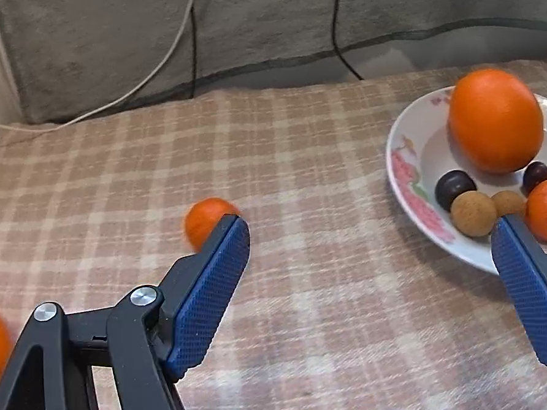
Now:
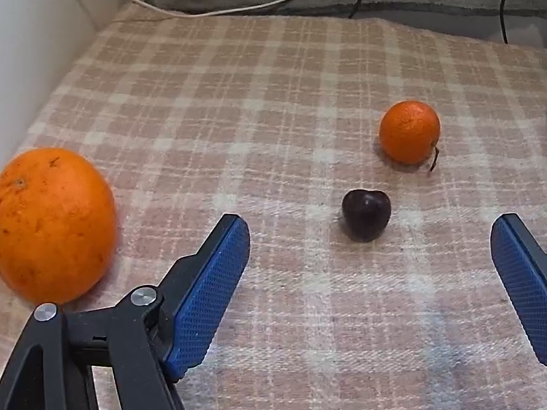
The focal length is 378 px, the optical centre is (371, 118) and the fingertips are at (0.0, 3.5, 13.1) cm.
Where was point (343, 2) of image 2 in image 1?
[185, 81]
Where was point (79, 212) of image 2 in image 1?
out of view
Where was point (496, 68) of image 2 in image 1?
[337, 118]
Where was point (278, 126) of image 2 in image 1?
[115, 236]
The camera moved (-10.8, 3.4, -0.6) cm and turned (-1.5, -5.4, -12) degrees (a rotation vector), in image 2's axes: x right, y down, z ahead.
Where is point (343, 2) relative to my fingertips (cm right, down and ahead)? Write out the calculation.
Match in image 1: (185, 81)
Lens distortion: too large to triangulate
Depth by eye ≈ 34.7 cm
Right of the camera ≈ -2.7 cm
Down from the camera ≈ -11.0 cm
From the fingertips = (right, down, depth) − fingertips = (-2.7, -11.0, 34.7) − (0.0, 3.5, 13.1) = (-2.7, -14.5, 21.6) cm
Would the fingertips close on that exact spot? no
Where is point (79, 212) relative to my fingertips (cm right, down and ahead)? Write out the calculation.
Match in image 1: out of view, so can't triangulate
Depth by eye ≈ 11.3 cm
Right of the camera ≈ -11.6 cm
Down from the camera ≈ 3.7 cm
From the fingertips = (right, down, depth) − fingertips = (-11.6, 3.7, 11.3) − (0.0, 3.5, 13.1) = (-11.6, 0.2, -1.8) cm
Would the fingertips close on that exact spot? no
